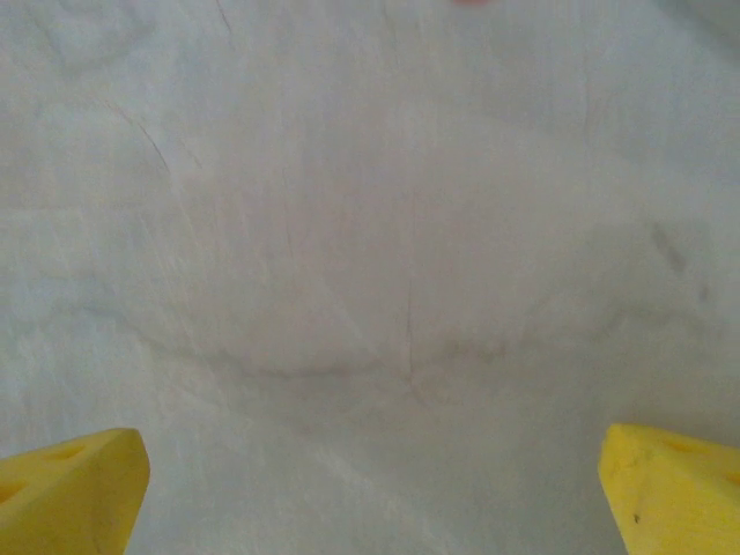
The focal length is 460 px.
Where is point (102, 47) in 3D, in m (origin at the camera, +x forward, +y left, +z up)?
(0.190, 0.111, 0.098)

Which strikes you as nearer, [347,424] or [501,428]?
[501,428]

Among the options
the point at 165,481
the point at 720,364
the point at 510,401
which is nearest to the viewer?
the point at 720,364

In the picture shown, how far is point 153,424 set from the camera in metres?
0.18

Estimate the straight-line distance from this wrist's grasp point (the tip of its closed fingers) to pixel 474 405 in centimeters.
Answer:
3.5

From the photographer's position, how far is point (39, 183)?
0.708ft

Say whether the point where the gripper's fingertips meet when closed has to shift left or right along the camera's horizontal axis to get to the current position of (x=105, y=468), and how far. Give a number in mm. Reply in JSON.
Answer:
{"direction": "left", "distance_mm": 48}

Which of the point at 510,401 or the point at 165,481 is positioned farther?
the point at 165,481

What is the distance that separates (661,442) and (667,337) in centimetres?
2.6

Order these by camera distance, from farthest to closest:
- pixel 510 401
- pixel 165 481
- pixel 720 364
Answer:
pixel 165 481 → pixel 510 401 → pixel 720 364

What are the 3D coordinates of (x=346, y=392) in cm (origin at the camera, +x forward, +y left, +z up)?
(13.4, 0.5, -3.4)

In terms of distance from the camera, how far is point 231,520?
0.16m

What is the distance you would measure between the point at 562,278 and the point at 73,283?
203mm

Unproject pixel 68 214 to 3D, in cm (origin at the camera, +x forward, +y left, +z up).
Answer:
(20.4, 13.4, 2.9)

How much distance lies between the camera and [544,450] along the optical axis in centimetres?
10.8

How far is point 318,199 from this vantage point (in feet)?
0.45

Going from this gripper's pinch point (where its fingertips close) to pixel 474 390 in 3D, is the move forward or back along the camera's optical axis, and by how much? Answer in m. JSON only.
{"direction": "forward", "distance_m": 0.023}

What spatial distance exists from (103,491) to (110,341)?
12.7 cm

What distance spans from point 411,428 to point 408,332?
26 mm

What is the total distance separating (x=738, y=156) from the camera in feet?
0.29

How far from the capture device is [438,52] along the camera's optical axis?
0.390ft

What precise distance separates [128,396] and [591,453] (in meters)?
0.17

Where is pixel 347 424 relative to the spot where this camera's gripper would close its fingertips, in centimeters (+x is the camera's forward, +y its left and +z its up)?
(4.2, 0.7, -0.8)

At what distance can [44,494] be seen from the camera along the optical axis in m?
0.07

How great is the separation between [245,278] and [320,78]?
68mm

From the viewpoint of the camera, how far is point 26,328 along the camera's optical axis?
224 millimetres

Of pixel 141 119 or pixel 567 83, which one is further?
pixel 141 119
